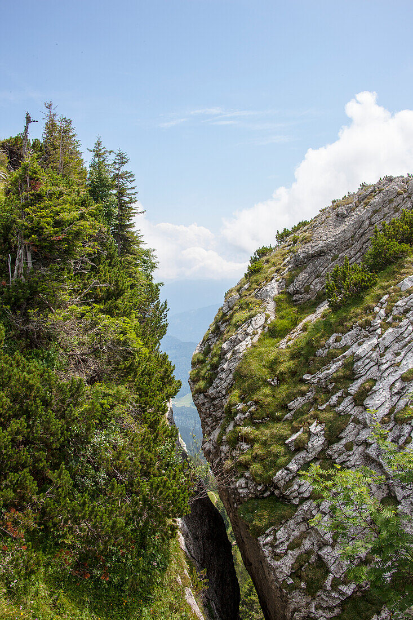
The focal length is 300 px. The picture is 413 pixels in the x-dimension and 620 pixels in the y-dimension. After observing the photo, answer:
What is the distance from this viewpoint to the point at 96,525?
9.75m

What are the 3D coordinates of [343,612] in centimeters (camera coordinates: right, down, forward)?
(452, 997, 981)

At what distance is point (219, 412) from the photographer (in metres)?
19.5

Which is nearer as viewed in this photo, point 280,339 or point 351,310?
point 351,310

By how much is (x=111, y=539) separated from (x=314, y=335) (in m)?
13.7

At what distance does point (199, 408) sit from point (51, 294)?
45.0 feet

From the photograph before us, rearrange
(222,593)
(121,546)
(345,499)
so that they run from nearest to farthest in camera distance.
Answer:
(345,499)
(121,546)
(222,593)

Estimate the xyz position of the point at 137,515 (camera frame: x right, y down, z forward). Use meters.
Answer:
(-2.63, 7.85, 11.37)

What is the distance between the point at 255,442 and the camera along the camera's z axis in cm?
1535

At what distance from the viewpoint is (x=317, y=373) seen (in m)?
15.6

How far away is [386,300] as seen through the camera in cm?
1573

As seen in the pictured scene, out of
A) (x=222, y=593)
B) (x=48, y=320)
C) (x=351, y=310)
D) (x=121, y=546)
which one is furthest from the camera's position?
(x=222, y=593)

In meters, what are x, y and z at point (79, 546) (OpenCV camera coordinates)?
(-4.19, 7.82, 9.84)

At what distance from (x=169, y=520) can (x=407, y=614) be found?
10257mm

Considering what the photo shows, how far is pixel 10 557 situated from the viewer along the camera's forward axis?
823 cm

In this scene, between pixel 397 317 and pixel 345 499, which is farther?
pixel 397 317

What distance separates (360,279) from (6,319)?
18.2 metres

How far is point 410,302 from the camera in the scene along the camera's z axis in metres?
14.7

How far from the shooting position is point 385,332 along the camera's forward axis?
14.4 m

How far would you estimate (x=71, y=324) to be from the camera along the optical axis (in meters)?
13.8

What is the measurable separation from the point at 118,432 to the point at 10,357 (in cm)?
523

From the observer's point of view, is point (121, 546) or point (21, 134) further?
point (21, 134)

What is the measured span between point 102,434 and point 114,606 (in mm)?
5430
